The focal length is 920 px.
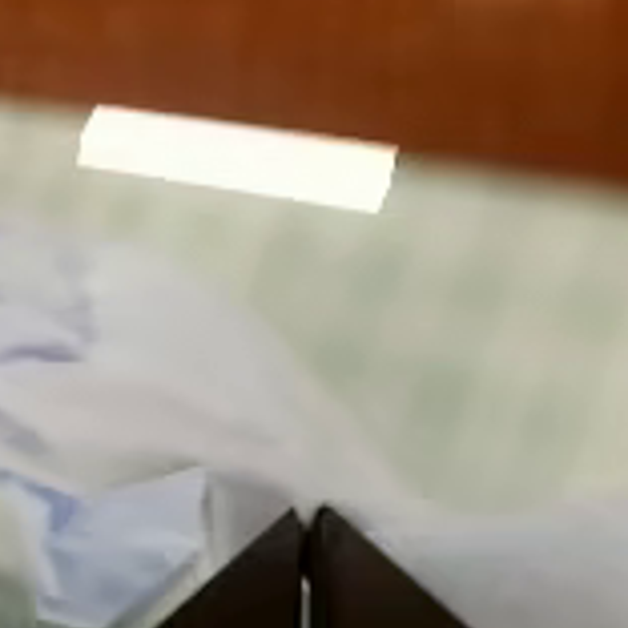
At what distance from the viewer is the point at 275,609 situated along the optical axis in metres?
0.140

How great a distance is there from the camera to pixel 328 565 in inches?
6.39

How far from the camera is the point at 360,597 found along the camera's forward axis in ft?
0.475

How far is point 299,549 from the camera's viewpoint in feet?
0.564

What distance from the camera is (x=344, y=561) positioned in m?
0.162

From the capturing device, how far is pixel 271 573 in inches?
6.10

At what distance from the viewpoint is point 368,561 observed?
160 millimetres

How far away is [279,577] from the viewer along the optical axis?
0.505 ft
